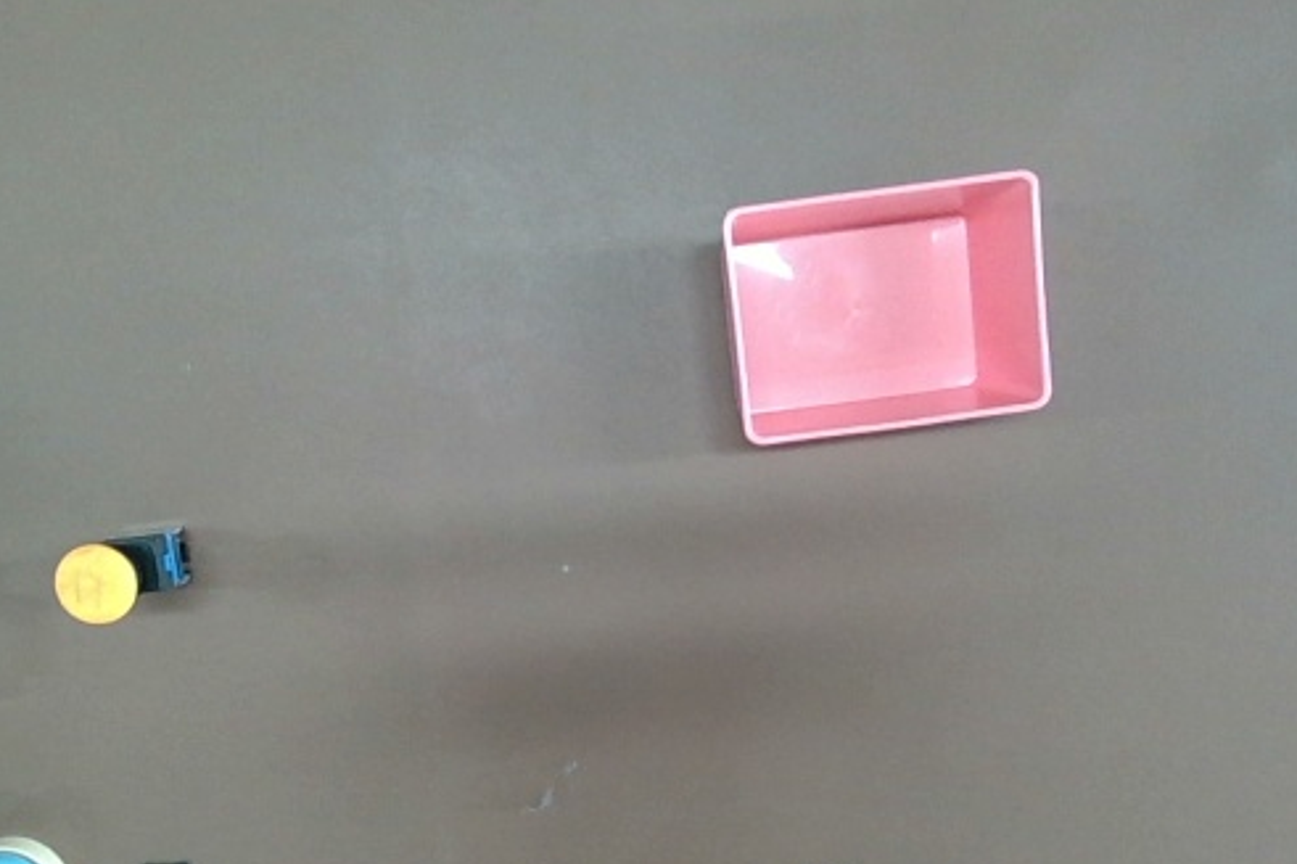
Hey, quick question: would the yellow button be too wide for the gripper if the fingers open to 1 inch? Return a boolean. True
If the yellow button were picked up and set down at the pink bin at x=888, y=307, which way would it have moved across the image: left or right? Right.
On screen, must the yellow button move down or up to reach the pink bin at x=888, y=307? Up.
